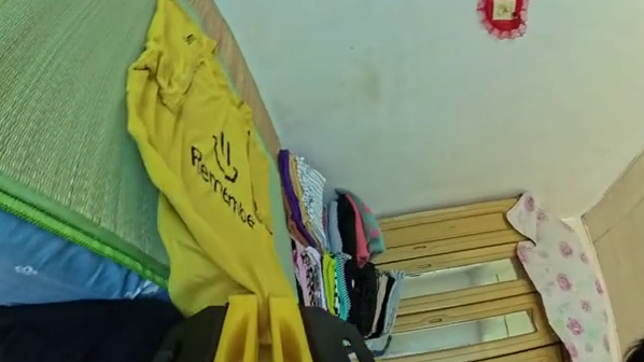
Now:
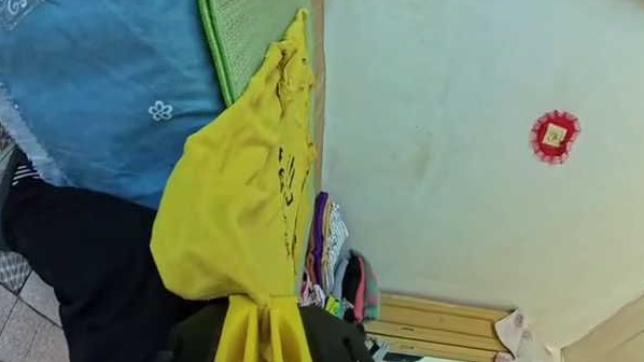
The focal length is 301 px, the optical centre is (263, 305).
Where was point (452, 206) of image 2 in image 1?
[422, 113]
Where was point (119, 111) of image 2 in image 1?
out of view
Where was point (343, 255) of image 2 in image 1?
[328, 200]
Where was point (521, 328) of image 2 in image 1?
[534, 210]
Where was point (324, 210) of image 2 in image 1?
[289, 169]
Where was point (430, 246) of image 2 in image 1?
[414, 159]
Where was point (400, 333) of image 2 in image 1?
[413, 254]
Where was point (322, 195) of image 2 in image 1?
[282, 153]
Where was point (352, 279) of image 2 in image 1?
[347, 218]
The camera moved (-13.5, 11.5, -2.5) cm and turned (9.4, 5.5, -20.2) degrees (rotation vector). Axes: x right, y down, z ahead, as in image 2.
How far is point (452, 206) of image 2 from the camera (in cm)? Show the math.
Same point in image 1: (422, 113)
Lens distortion: too large to triangulate
Depth ≈ 145.0 cm
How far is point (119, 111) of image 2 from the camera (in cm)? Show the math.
Same point in image 1: out of view, so can't triangulate
Depth ≈ 25.6 cm
